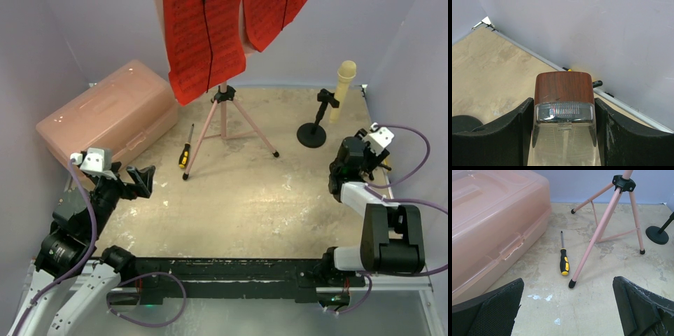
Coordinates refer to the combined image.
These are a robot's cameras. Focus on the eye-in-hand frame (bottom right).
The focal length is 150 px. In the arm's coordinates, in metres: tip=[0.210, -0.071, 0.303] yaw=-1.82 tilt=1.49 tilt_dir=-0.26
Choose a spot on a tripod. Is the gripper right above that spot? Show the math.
Tripod: pixel (595, 235)
Going straight down, the gripper lands at: (552, 334)
Offset right in the image ≈ 0.084 m
Offset up in the image ≈ 0.220 m
Image right, in the arm's axes = (cos(yaw), sin(yaw)) = (cos(-1.82), sin(-1.82)) = (-0.247, -0.969)
Image up, in the arm's axes = (-sin(yaw), cos(yaw)) = (0.969, -0.247)
Move = offset right · image right + offset up · image up = 0.084 · (-0.247, -0.969) + 0.220 · (0.969, -0.247) = (0.192, -0.136) m
Target = tip + move = (0.210, -0.071) + (0.192, -0.136) = (0.402, -0.207) m
Length of the move = √(0.192² + (-0.136)²) = 0.235 m
Lined up (within 0.02 m)? 0.235 ≥ 0.02, so no
